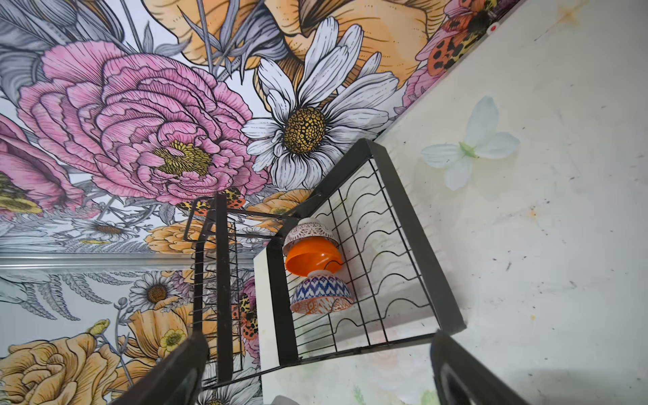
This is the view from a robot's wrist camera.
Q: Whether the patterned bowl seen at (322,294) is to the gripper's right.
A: Yes
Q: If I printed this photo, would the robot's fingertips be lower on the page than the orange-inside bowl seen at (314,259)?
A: Yes
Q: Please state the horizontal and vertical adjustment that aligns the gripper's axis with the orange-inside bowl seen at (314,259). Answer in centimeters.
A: Left: 0.3 cm / down: 19.7 cm
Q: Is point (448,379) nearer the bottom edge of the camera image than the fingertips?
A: Yes
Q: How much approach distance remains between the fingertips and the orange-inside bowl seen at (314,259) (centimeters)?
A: 31.4 cm
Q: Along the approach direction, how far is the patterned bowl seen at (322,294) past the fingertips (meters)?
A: 0.213 m
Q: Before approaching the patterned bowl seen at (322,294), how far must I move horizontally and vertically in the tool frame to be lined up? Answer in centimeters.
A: Right: 1.2 cm / down: 18.7 cm
